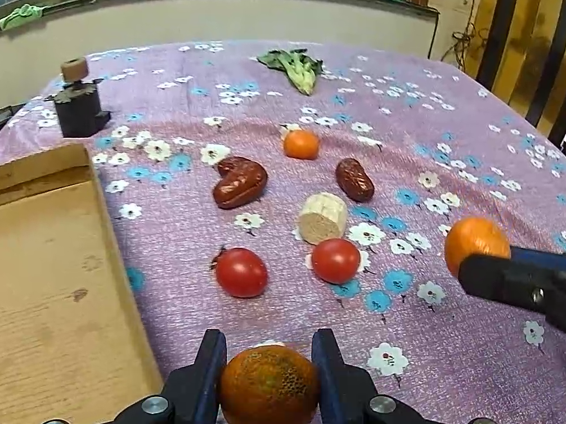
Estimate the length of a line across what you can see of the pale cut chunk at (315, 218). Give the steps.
True size ≈ 3.6 cm
Endpoints: (297, 218), (347, 218)
Size in pixels = 347 − 297 = 50 px
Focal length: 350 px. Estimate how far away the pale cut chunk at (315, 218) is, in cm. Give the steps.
Distance = focal length × true size ÷ size in pixels = 350 × 3.6 ÷ 50 = 25.2 cm
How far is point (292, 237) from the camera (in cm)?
25.9
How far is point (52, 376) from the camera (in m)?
0.163
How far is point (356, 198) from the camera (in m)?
0.289
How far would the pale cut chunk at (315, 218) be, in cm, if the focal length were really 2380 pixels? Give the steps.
Distance = focal length × true size ÷ size in pixels = 2380 × 3.6 ÷ 50 = 171.4 cm
